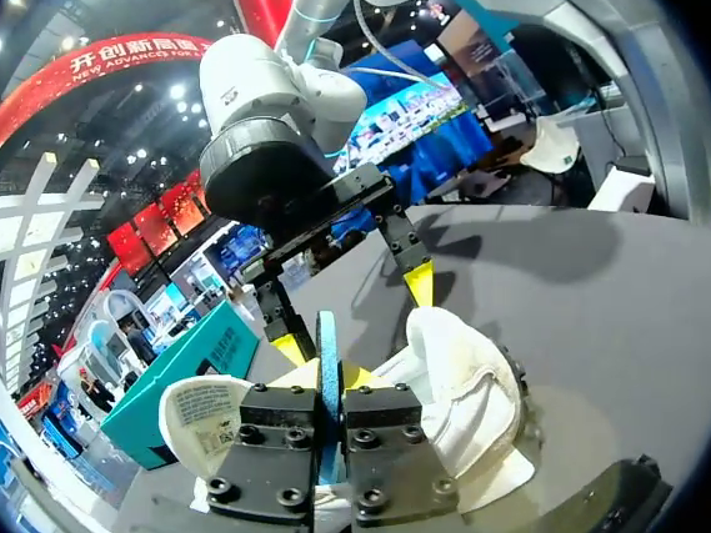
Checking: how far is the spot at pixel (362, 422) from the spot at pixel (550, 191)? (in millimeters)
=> My estimate is 2440 millimeters.
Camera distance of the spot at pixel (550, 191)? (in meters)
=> Approximately 1.731 meters.
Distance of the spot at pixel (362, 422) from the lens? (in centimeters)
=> 7.6 centimeters from the camera.
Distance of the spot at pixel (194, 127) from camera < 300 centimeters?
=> No
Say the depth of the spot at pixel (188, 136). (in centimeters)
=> Maybe 499.1 centimeters.
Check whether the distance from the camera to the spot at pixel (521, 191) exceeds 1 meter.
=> Yes
